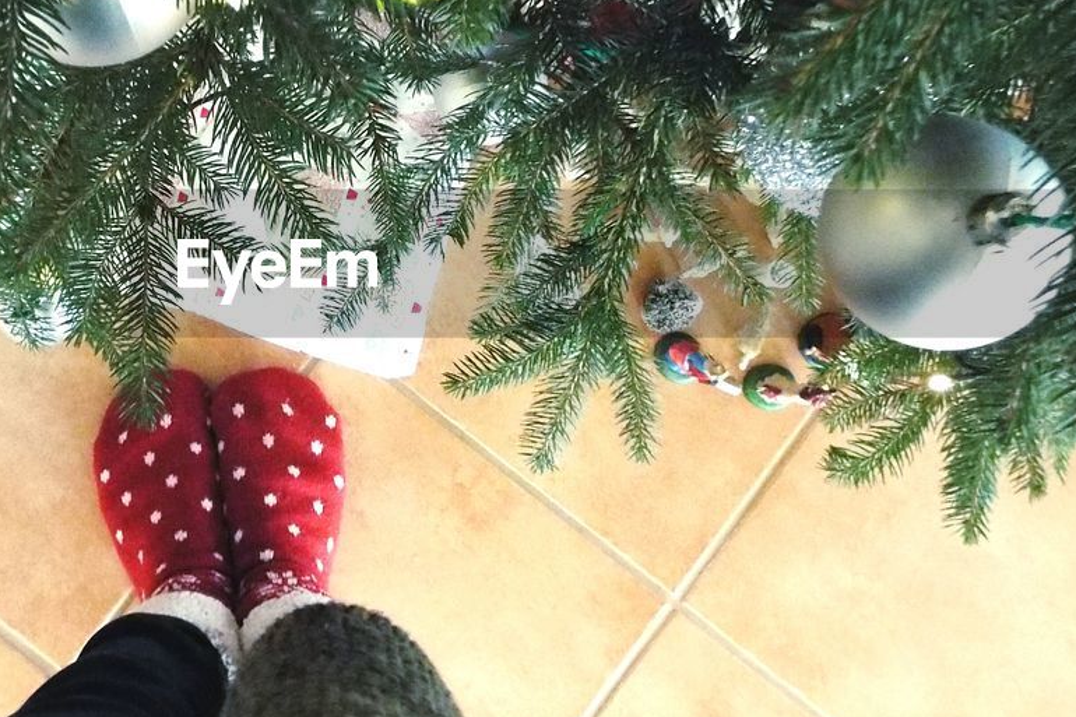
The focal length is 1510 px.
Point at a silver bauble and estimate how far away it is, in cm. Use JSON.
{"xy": [938, 242], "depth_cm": 53.4}
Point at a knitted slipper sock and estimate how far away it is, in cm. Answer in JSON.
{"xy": [280, 491], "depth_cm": 115.3}
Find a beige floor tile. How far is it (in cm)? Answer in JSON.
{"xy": [970, 618], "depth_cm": 116.8}
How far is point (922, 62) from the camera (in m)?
0.52
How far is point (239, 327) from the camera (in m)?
1.21
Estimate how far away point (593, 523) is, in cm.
117.8
